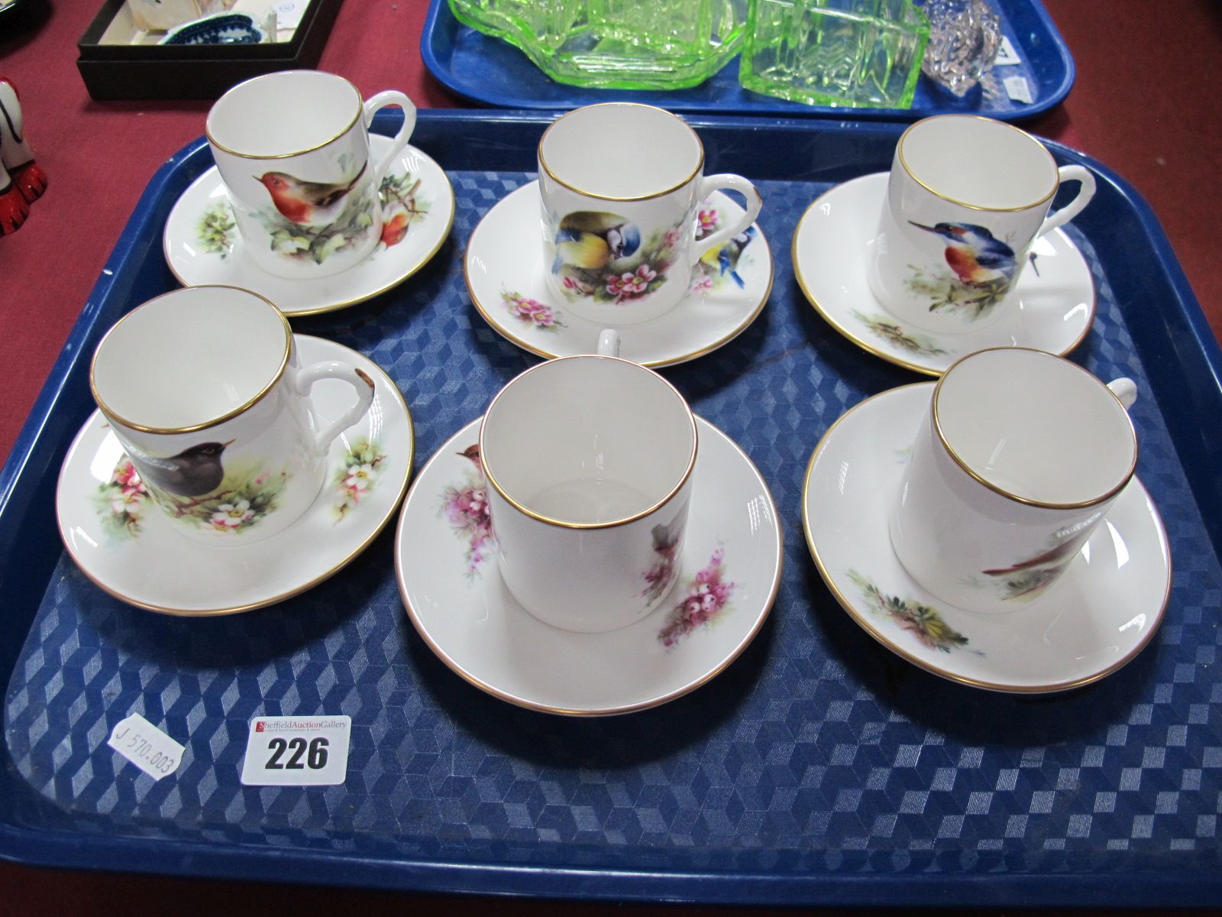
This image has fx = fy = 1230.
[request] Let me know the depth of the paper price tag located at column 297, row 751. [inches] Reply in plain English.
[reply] The paper price tag located at column 297, row 751 lies at roughly 14.4 in from the camera.
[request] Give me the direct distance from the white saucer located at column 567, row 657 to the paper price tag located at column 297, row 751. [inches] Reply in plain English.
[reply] A straight line from the white saucer located at column 567, row 657 to the paper price tag located at column 297, row 751 would be 3.4 in long.
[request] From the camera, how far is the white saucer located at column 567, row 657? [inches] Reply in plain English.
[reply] The distance between the lens and the white saucer located at column 567, row 657 is 14.2 in.
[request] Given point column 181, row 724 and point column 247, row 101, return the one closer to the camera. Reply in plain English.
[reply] The nearer to the camera, of point column 181, row 724 and point column 247, row 101, is point column 181, row 724.
